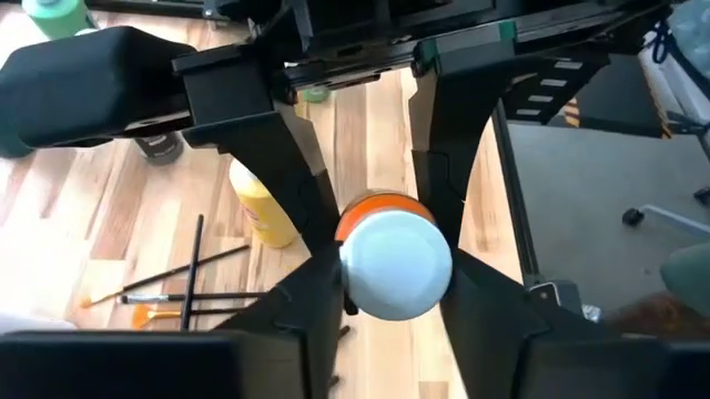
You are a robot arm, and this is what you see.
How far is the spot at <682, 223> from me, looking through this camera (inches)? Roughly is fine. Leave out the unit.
55
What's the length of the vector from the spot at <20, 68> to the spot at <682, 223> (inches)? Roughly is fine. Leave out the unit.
74
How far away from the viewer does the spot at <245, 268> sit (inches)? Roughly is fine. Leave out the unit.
16
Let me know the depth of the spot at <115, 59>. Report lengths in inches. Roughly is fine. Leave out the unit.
4
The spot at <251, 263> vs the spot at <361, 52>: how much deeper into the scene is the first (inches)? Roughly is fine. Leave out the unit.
11
